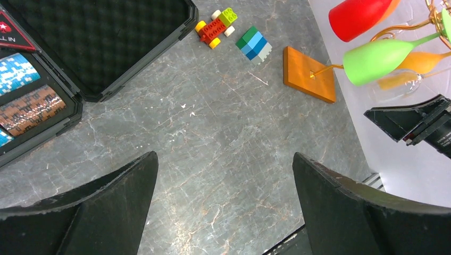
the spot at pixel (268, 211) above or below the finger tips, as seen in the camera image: below
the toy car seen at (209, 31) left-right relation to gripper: left
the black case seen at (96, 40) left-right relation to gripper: left
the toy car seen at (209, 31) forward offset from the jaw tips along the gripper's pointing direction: 41.7 centimetres
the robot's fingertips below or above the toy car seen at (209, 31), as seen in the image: below
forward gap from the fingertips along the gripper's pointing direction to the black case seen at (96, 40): 23.3 centimetres
